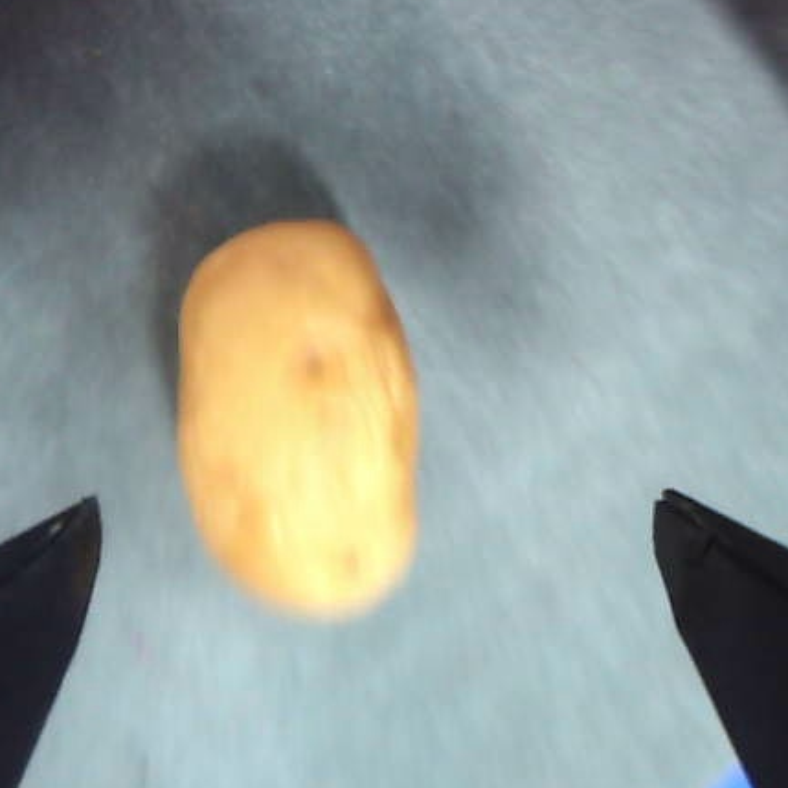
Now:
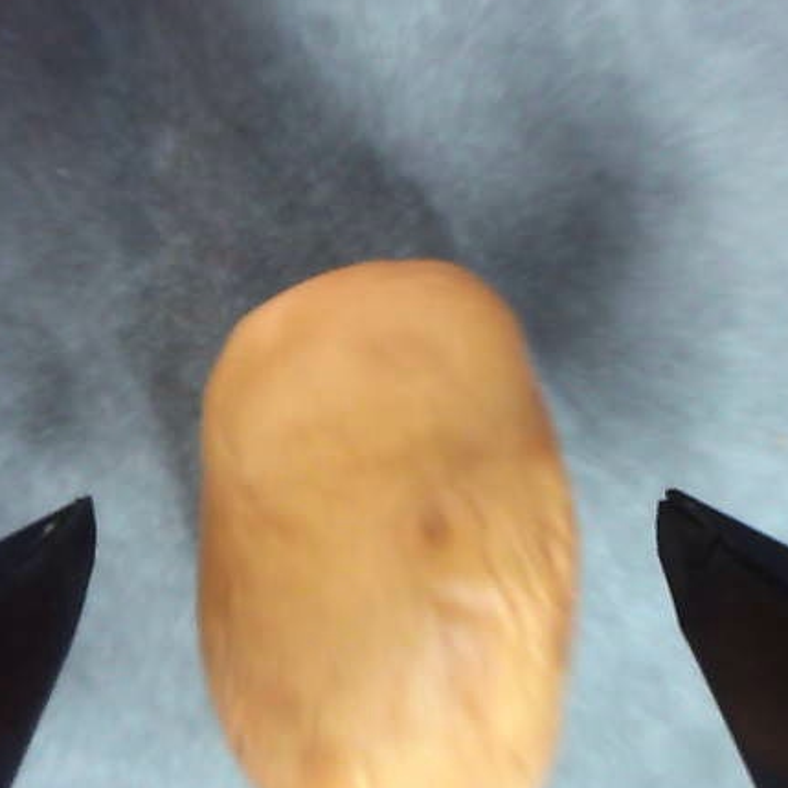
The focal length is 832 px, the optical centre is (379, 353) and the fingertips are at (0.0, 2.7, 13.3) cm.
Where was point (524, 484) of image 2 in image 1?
[370, 342]
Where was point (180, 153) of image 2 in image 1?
[167, 167]
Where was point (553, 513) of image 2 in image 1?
[390, 363]
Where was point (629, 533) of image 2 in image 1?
[477, 422]
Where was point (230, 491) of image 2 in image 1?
[194, 351]
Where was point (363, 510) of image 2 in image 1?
[270, 355]
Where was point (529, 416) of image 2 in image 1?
[377, 306]
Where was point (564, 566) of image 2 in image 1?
[397, 394]
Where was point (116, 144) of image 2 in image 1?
[125, 162]
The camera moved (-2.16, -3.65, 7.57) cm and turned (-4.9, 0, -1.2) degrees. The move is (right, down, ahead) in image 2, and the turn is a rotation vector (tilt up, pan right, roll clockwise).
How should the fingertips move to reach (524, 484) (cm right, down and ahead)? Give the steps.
In image 1: (370, 342)
Lens distortion: small
Corrected for the turn = (370, 342) rotated by (4.9, 0, 1.2) degrees = (371, 270)
Parallax in y = 270 − 484 = -214 px
Pixels from centre = 270 − 353 = -83 px
Depth = (focal length × move down − pixels from centre × move ahead) / parallax = (832 × (-3.65) − (-83) × 7.57) / (-214) = (-3036.8 − (-628.31)) / (-214) = -2408.49 / (-214) = 11.3 cm
Right of the camera = (x − centre x) × depth / focal length = (524 − 379) × 11.3 / 832 = 2.0 cm
Down from the camera = (y − centre y) × depth / focal length = (484 − 353) × 11.3 / 832 = 1.8 cm
Offset = (right, down, depth) − fingertips = (2.0, 1.8, 11.3) − (0.0, 2.7, 13.3) = (2.0, -0.9, -2.0) cm
Would closing now pinch that exact spot? maybe
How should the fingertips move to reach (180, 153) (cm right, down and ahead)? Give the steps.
In image 1: (167, 167)
Lens distortion: small
Corrected for the turn = (167, 167) rotated by (4.9, 0, 1.2) degrees = (167, 86)
Parallax in y = 86 − 153 = -67 px
Pixels from centre = 86 − 353 = -267 px
Depth = (focal length × move down − pixels from centre × move ahead) / parallax = (832 × (-3.65) − (-267) × 7.57) / (-67) = (-3036.8 − (-2021.19)) / (-67) = -1015.61 / (-67) = 15.2 cm
Right of the camera = (x − centre x) × depth / focal length = (180 − 379) × 15.2 / 832 = -3.6 cm
Down from the camera = (y − centre y) × depth / focal length = (153 − 353) × 15.2 / 832 = -3.7 cm
Offset = (right, down, depth) − fingertips = (-3.6, -3.7, 15.2) − (0.0, 2.7, 13.3) = (-3.6, -6.4, 1.9) cm
Would closing now pinch that exact spot? no
